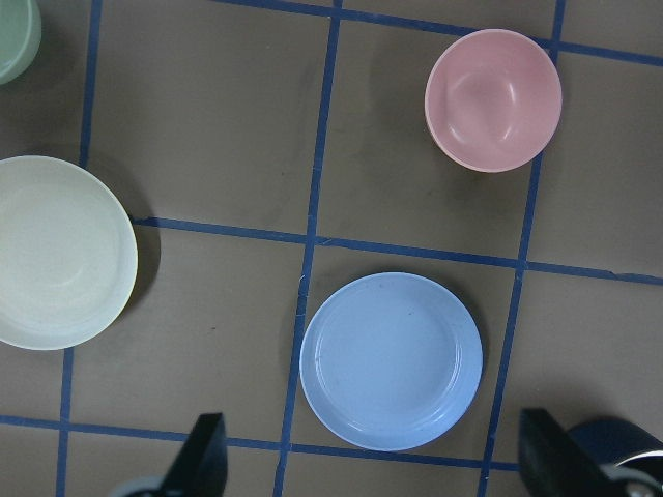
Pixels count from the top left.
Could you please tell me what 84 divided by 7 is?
84 divided by 7 is 12.

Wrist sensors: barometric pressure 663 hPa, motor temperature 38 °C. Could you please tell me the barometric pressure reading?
The barometric pressure reading is 663 hPa.

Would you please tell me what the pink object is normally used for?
It is normally used for holding food.

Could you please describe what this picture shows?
The picture looks down on a grey-brown surface marked with a grid of blue lines, with a pink bowl, pale plates, part of a green dish and a dark shiny object on it, and blurry dark gripper fingers at the bottom edge.

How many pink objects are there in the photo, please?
There is one pink object.

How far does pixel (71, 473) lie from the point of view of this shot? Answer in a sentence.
The range from the camera to pixel (71, 473) is 54.0 cm.

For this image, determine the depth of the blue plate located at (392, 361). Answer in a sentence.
The blue plate located at (392, 361) lies at roughly 53.9 cm from the camera.

